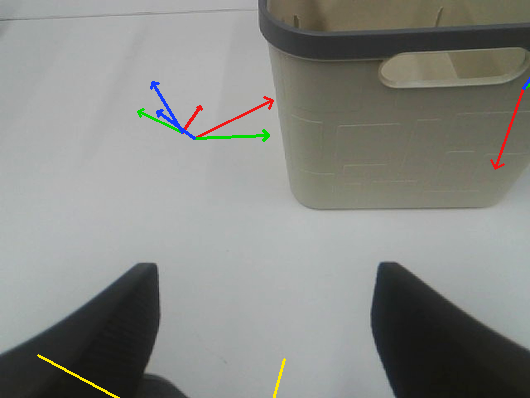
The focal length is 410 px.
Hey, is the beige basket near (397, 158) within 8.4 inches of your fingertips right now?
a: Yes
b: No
b
